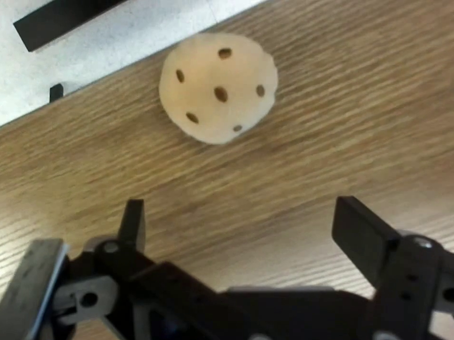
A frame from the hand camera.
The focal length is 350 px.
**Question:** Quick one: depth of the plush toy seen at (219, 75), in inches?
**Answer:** 6.4 inches

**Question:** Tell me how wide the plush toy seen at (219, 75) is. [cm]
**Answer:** 5.5 centimetres

